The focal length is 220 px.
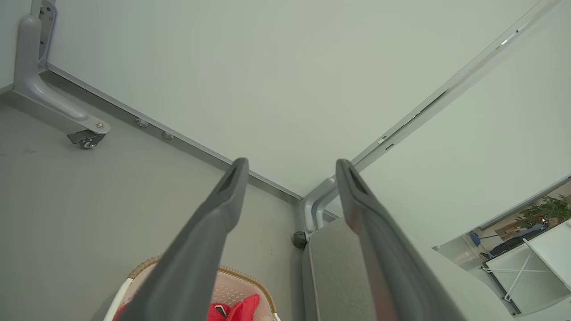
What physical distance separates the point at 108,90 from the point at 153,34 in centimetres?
22.3

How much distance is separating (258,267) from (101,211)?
439 millimetres

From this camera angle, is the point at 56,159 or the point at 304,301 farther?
the point at 304,301

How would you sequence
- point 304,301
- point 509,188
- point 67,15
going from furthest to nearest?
point 509,188 → point 304,301 → point 67,15

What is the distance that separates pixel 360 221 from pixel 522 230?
5.571 meters

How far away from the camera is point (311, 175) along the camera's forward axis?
86.8 centimetres

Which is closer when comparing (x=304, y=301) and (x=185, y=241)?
(x=185, y=241)

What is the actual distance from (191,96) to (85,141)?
0.285 m

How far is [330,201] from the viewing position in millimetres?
949

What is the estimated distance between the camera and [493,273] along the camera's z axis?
310.1 cm

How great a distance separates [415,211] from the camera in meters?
1.067

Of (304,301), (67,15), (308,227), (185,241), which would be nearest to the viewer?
(185,241)

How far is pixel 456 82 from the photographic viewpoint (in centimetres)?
66.7

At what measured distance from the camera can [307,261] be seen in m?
0.688

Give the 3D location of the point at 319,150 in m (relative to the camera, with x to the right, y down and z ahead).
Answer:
(0.123, -0.015, 0.794)

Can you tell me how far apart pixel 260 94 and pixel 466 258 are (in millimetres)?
3796

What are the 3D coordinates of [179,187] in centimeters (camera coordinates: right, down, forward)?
(-32.5, 10.1, 66.9)

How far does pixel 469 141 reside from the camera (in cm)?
81.9

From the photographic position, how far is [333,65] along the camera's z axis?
61.4cm

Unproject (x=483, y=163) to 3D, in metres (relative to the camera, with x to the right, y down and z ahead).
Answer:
(0.839, 0.040, 0.900)

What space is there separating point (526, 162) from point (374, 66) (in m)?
0.913

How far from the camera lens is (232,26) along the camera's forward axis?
1.750 ft

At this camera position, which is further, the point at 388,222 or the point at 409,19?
the point at 409,19
